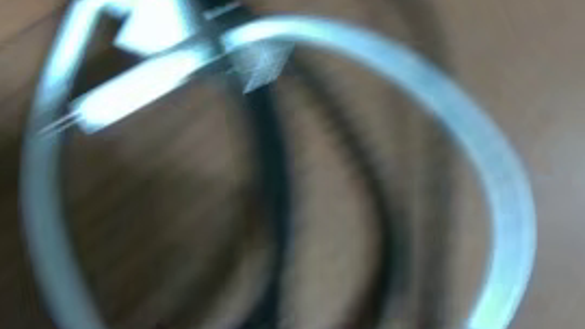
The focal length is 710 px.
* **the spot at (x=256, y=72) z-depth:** 15 cm.
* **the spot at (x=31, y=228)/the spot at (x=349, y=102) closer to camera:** The spot at (x=31, y=228).
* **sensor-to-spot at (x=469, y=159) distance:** 18 cm.
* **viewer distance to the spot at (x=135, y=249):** 13 cm.
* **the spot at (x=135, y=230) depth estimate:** 13 cm.
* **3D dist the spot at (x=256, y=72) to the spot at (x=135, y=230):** 4 cm.
